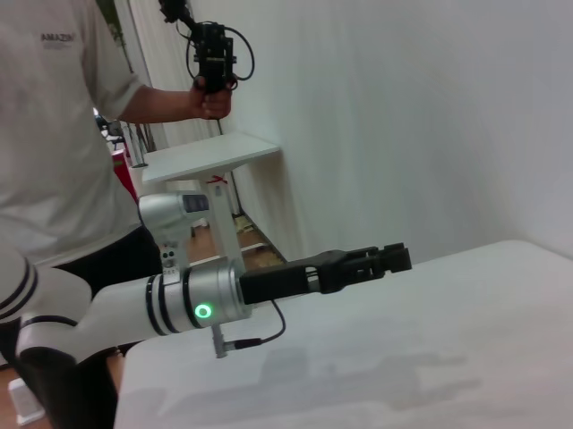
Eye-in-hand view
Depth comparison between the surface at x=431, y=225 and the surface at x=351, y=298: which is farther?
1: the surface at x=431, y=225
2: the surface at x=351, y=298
1: the surface at x=431, y=225
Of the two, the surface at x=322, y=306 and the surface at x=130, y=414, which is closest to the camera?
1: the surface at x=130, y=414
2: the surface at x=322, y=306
1: the surface at x=130, y=414
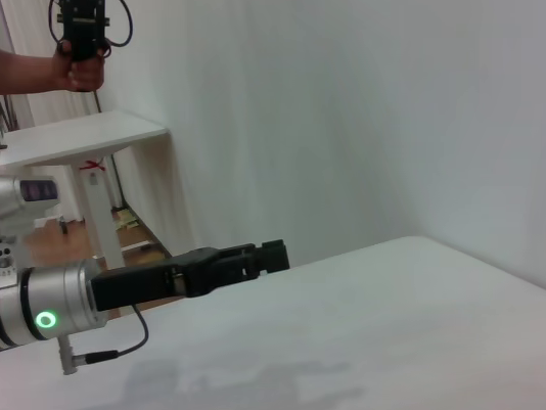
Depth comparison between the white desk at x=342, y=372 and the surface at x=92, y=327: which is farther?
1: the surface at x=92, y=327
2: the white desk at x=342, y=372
2: the white desk at x=342, y=372
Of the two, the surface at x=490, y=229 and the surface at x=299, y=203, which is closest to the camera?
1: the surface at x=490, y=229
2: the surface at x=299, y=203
1: the surface at x=490, y=229
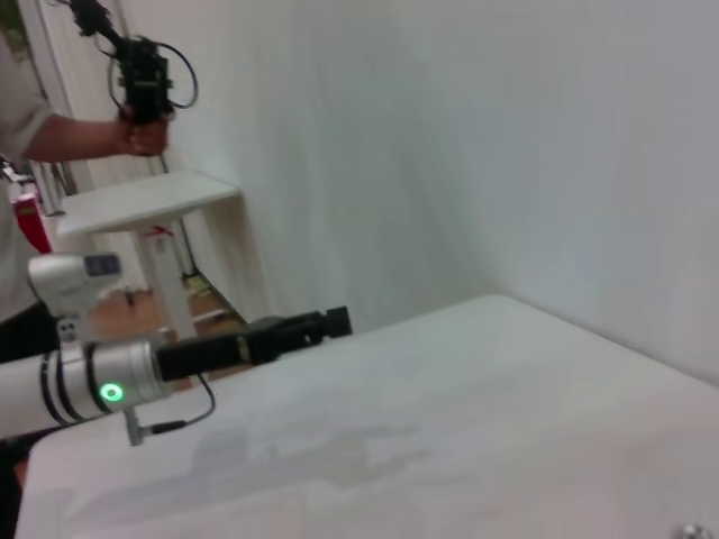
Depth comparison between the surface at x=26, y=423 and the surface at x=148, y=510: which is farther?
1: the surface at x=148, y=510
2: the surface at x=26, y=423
1: the surface at x=148, y=510
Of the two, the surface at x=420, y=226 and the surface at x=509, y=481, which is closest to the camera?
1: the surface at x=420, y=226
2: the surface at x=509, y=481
2: the surface at x=509, y=481
